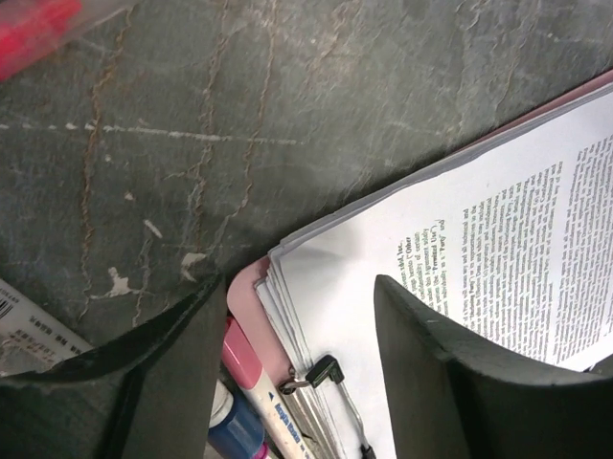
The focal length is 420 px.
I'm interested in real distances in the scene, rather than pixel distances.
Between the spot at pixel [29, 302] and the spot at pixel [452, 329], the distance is 117 millimetres.
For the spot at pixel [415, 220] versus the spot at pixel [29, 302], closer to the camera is the spot at pixel [29, 302].
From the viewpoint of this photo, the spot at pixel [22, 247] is 119 millimetres away.
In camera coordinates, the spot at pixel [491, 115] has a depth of 172 millimetres.
